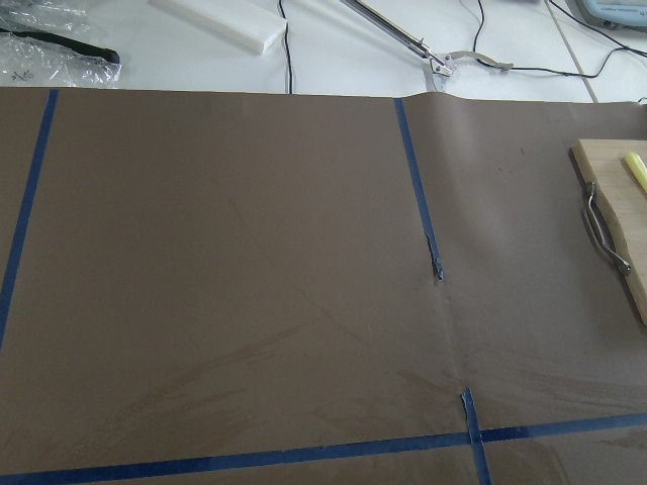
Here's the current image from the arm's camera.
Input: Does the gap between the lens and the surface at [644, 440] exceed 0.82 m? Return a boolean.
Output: false
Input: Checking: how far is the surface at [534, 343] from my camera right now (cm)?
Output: 45.9 cm
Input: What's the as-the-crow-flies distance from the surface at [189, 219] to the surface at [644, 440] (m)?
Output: 0.476 m
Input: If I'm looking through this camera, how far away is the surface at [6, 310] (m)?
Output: 0.404 m
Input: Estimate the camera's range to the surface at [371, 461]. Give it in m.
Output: 0.388 m
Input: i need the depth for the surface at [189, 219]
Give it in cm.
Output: 47.0 cm
